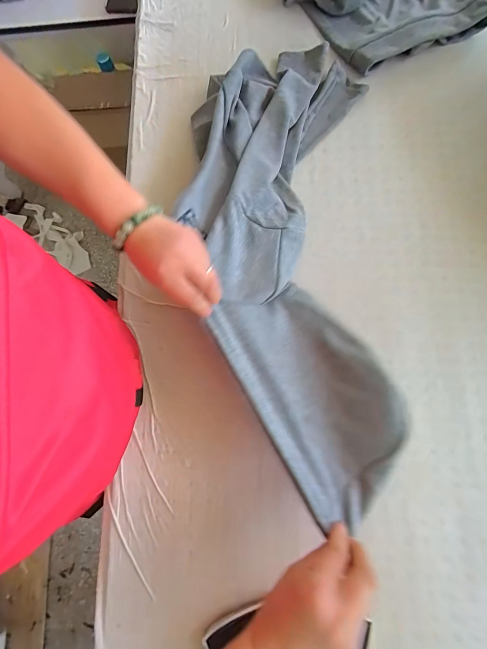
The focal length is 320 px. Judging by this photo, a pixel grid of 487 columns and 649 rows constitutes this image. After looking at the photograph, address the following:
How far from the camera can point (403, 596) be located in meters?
0.42

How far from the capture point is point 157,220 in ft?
1.19

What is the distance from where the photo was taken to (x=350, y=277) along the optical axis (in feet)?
1.64

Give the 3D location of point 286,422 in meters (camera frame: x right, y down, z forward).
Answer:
(0.053, 0.121, 0.397)

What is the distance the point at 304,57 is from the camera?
22.29 inches

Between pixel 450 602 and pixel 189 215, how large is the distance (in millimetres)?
616

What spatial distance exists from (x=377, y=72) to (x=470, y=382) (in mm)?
551

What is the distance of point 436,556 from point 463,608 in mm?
66

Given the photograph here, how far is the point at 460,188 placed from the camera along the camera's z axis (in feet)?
1.73

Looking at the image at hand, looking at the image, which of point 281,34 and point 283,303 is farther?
point 281,34

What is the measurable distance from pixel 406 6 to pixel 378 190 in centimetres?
39.5

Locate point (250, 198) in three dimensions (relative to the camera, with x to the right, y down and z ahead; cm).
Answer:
(1.0, -18.3, 45.4)

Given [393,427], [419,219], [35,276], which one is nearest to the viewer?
[35,276]

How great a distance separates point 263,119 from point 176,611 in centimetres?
73.2

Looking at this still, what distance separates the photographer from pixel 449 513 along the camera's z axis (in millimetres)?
437

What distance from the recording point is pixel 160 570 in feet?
1.45

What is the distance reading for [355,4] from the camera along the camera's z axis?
57.5 cm

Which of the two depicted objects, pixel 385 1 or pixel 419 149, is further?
pixel 385 1

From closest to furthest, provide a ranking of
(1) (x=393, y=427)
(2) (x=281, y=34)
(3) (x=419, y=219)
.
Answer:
(1) (x=393, y=427) < (3) (x=419, y=219) < (2) (x=281, y=34)

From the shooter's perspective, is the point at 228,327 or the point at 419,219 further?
the point at 419,219

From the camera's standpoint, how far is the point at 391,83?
1.816 ft

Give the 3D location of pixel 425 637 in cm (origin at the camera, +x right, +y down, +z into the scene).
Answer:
(23.2, 39.9, 41.2)

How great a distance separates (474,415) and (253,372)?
1.080 feet
